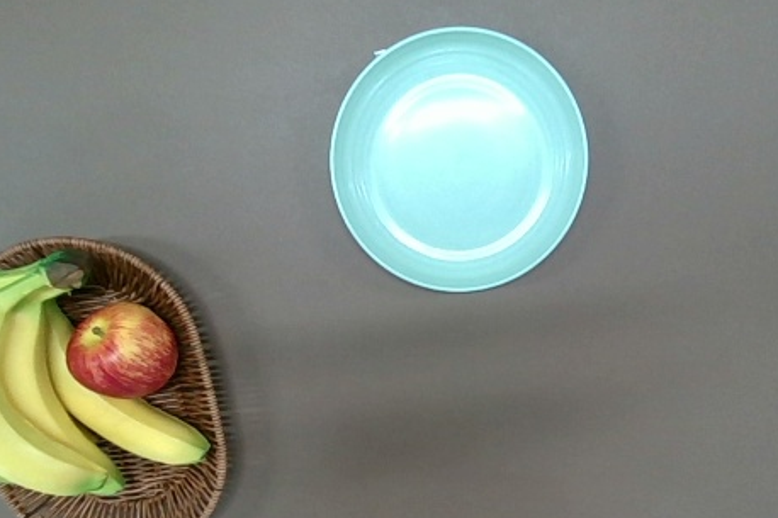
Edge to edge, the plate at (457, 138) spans 19.7 centimetres.
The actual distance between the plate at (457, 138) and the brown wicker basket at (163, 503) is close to 40.4 centimetres.
